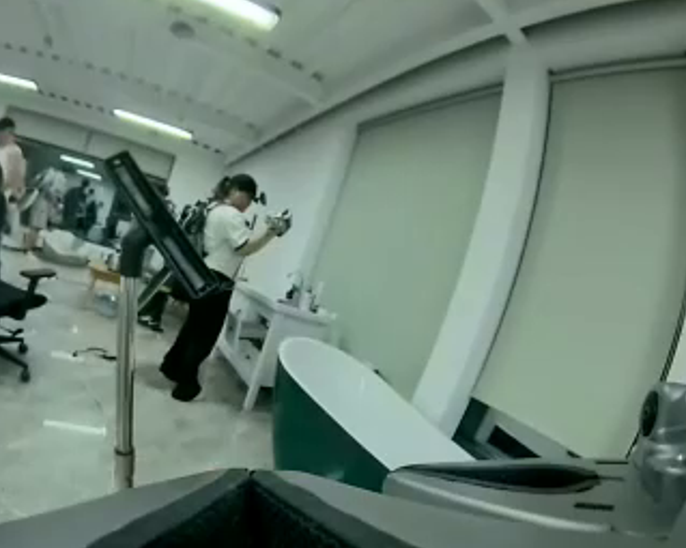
Is pixel column 351, row 342 more in the foreground than pixel column 265, row 104? Yes or no?
Answer:
Yes
Is pixel column 168, row 428 more in the foreground than pixel column 211, row 76? Yes or no?
Answer:
Yes
Is pixel column 345, row 465 more in the foreground than pixel column 452, row 127? Yes or no?
Answer:
Yes
Give me the depth of pixel column 476, row 121. Give it in feet. Answer in a sentence.
Answer:
It's about 7.2 ft away.
